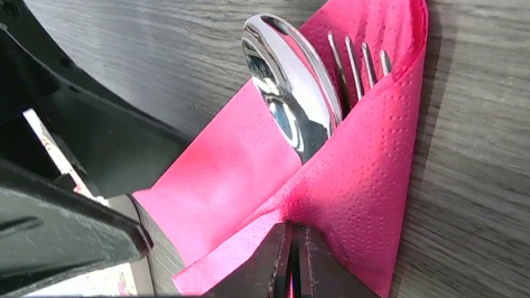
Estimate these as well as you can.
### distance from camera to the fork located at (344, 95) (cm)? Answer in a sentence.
In this image, the depth of the fork located at (344, 95) is roughly 11.8 centimetres.

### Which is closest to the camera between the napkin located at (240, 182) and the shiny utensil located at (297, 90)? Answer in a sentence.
Of the napkin located at (240, 182) and the shiny utensil located at (297, 90), the lower depth value goes to the shiny utensil.

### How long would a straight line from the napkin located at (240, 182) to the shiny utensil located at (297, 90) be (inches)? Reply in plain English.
Straight-line distance, the napkin located at (240, 182) to the shiny utensil located at (297, 90): 2.6 inches.

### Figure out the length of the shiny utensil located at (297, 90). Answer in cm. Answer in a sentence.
The span of the shiny utensil located at (297, 90) along its longest direction is 3.8 centimetres.

